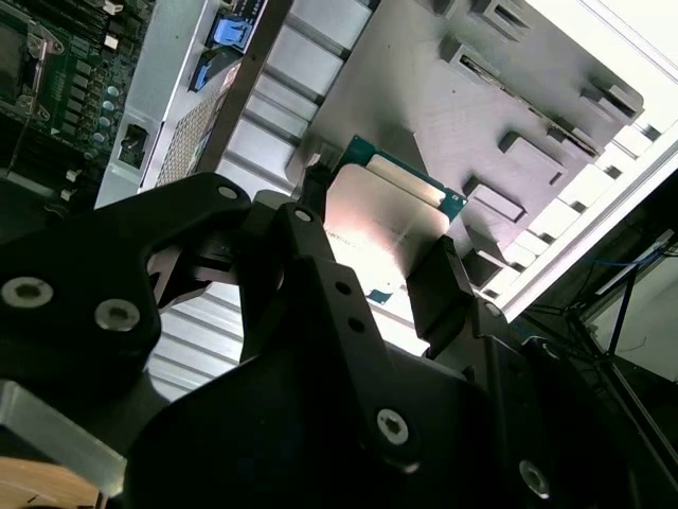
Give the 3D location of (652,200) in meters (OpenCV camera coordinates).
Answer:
(0.857, -0.140, 1.131)

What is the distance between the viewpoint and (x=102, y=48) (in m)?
0.295

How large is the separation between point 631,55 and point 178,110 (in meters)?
0.328

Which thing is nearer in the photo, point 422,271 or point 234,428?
point 234,428

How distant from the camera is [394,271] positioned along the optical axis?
6.09 inches

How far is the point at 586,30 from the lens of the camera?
0.987 feet

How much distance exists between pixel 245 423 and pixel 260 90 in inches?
12.39

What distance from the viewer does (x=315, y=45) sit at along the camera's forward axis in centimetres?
31.3

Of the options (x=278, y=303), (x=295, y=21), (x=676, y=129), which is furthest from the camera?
(x=676, y=129)

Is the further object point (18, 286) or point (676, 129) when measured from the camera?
point (676, 129)

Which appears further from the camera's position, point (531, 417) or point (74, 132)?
point (74, 132)

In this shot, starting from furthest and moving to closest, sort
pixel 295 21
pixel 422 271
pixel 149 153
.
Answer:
pixel 295 21 > pixel 149 153 > pixel 422 271

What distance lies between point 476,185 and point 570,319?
47.48 inches

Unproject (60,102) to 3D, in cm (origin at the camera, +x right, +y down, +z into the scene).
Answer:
(-21.2, -11.4, 31.6)

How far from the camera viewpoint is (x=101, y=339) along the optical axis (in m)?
0.062

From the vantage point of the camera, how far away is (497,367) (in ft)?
0.298

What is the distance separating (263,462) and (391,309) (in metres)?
0.405

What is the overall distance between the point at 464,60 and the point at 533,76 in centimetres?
6.4

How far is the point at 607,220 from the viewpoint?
0.391 metres

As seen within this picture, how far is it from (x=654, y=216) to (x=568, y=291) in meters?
0.411

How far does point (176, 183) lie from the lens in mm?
103

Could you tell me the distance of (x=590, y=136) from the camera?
0.341 metres

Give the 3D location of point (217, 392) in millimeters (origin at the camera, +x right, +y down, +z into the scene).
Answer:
(-19, 22, 64)
